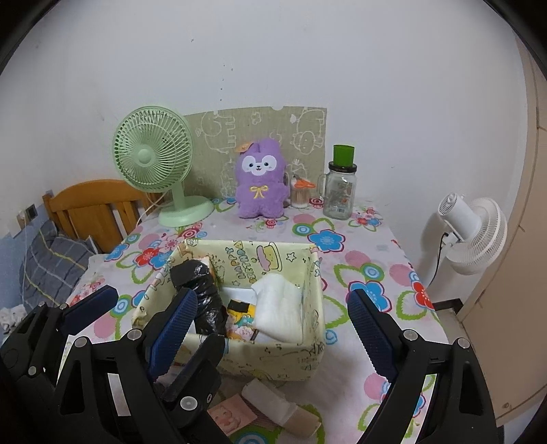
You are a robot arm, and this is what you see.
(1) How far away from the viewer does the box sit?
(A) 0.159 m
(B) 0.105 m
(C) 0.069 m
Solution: A
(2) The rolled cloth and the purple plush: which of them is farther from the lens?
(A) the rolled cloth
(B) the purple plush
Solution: B
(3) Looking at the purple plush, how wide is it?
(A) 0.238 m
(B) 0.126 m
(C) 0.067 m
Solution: B
